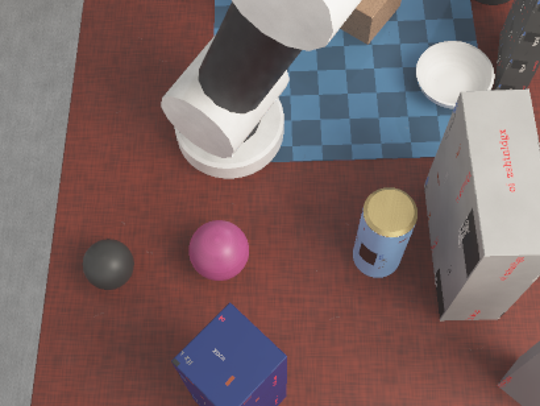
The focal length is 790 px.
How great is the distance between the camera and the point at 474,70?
38.62 inches

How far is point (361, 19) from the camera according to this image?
38.40 inches

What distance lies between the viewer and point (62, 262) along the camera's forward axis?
2.957 ft

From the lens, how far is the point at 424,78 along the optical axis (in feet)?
3.210

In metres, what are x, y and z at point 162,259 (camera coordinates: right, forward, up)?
(-0.124, 0.902, -0.064)

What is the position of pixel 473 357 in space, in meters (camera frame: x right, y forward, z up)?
(0.217, 0.853, -0.165)

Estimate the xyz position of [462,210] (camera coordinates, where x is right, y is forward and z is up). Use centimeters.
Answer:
(18.1, 74.7, -0.7)

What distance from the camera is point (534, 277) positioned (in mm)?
734

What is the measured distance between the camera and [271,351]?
2.177 ft

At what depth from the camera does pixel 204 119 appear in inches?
32.68

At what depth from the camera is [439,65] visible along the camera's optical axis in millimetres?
989

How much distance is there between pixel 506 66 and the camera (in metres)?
0.928
